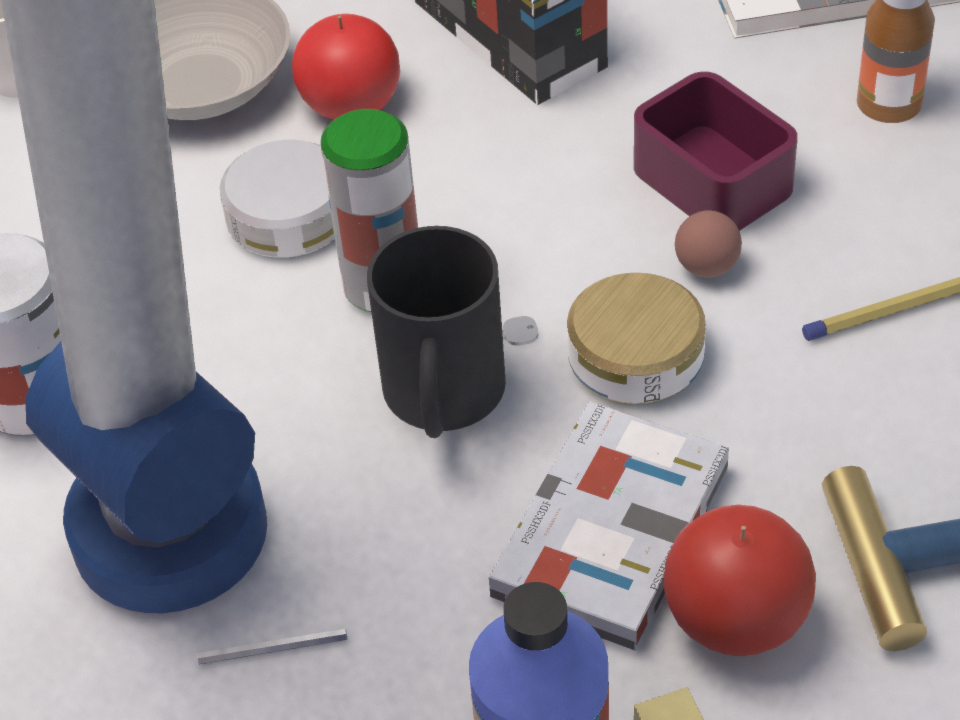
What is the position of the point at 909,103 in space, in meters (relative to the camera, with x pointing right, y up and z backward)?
(0.294, 0.176, -1.352)

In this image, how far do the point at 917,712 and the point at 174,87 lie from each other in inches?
27.48

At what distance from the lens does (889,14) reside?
1.304 meters

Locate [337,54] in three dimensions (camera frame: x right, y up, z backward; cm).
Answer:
(-9.7, 20.8, -134.3)

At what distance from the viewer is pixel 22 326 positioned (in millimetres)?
1146

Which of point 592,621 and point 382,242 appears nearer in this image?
point 592,621

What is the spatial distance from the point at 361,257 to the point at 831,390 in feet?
0.988

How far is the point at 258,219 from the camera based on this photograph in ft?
4.214

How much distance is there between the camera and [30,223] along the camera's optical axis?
1.343m

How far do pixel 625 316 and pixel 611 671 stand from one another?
23.5cm

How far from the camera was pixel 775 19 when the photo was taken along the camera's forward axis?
4.678 feet

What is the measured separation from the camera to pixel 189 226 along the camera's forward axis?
4.373ft

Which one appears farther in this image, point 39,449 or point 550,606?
point 39,449

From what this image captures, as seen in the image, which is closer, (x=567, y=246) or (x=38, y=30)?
(x=38, y=30)

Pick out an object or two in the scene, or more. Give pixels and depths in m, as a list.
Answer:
- mug (442, 348): 1.147 m

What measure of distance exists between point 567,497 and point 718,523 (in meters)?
0.113

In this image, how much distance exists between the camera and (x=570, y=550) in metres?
1.114

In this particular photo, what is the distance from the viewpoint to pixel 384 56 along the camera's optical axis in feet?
4.444
